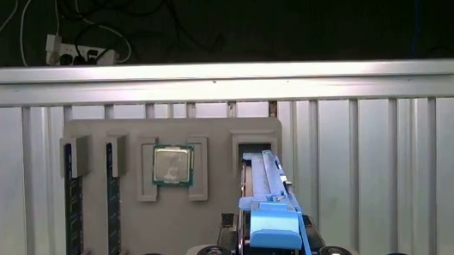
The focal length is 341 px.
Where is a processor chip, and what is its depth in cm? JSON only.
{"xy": [171, 165], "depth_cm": 31.1}
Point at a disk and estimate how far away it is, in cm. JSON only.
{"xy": [266, 179], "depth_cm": 18.6}
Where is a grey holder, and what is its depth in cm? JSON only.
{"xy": [214, 135], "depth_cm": 32.1}
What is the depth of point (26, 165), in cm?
32.7
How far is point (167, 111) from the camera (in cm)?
32.8
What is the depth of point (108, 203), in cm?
29.7
